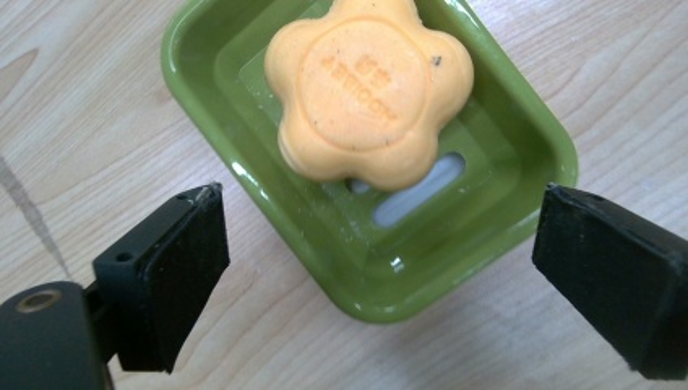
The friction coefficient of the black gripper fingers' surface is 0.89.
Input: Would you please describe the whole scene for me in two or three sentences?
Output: A green dish with rounded corners sits on a light wooden-looking surface, holding an orange, flower-shaped item that looks like a bar of soap. Two black gripper fingers reach in from the lower left and right sides of the view.
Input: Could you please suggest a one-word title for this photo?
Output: Soap
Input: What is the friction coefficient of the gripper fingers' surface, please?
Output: It is 0.89.
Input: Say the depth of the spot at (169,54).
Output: Looks like 0.110 m.
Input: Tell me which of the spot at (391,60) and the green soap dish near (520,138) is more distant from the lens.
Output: That's the green soap dish near (520,138).
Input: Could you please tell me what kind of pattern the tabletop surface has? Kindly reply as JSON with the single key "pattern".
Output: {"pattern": "wood grain"}
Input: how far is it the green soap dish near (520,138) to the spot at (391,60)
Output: They're about 0.054 m apart.
